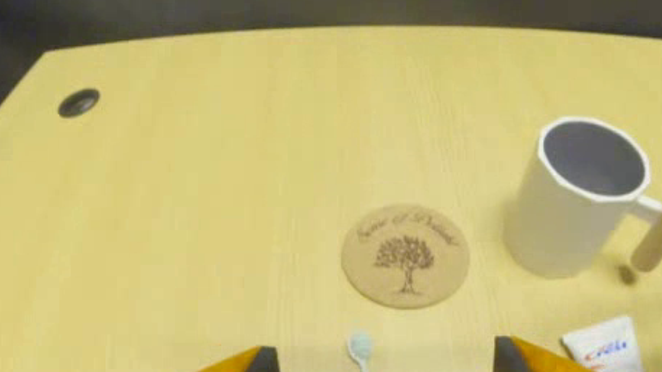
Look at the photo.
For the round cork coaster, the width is 9.3 cm.
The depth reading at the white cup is 32.7 cm.
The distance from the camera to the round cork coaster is 33.8 cm.
